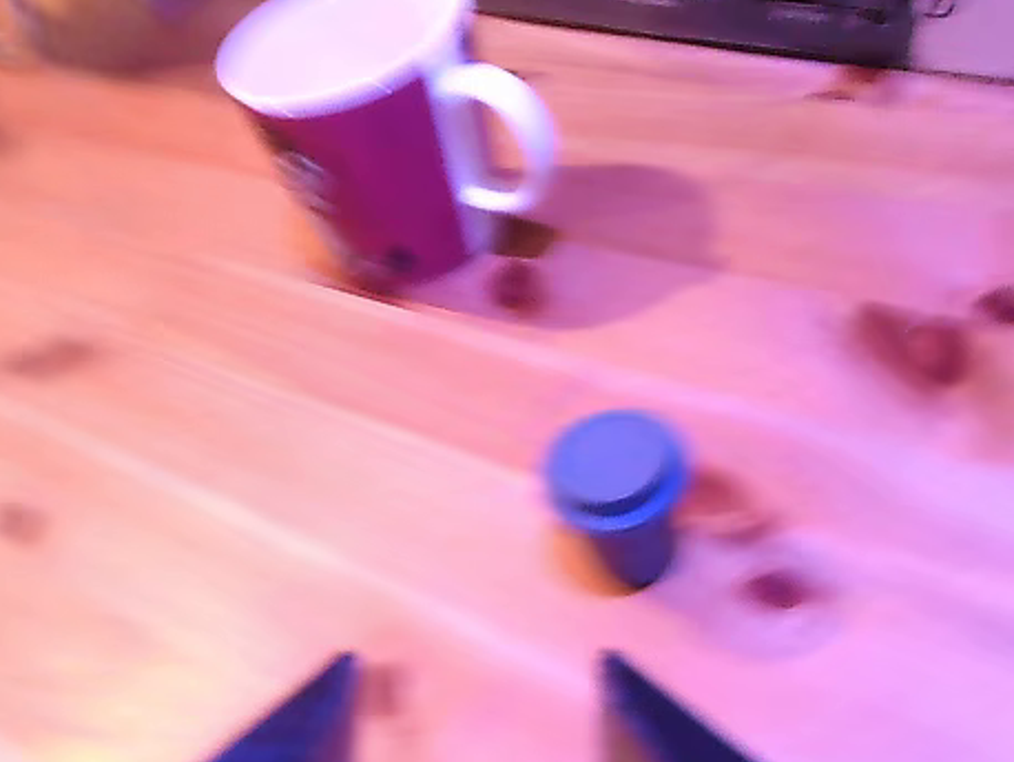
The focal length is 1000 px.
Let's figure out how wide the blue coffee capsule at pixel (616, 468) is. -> It's about 3.9 centimetres across.
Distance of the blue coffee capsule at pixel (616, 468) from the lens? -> The blue coffee capsule at pixel (616, 468) sits about 24.4 centimetres away.
